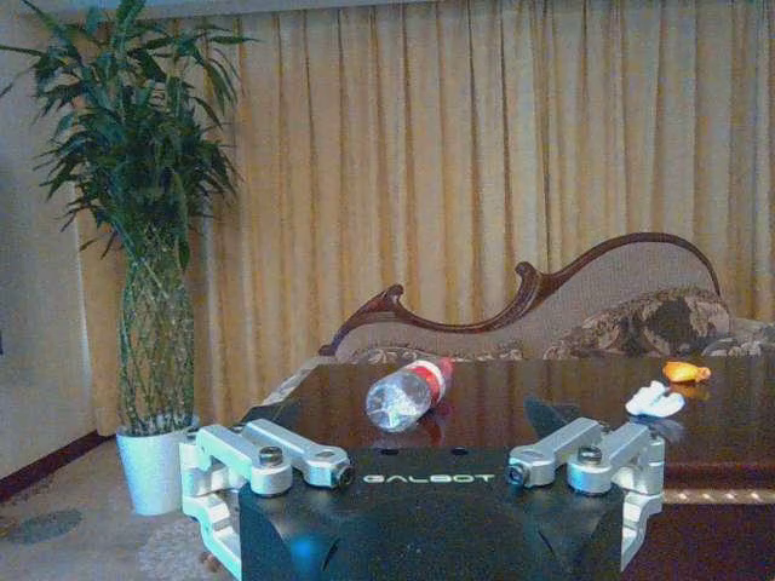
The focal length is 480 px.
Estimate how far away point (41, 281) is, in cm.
242.5
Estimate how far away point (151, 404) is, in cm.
207.7
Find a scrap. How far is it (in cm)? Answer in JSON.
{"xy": [654, 400], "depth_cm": 56.7}
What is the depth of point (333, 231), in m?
2.627
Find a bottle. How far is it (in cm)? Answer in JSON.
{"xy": [408, 393], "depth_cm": 56.2}
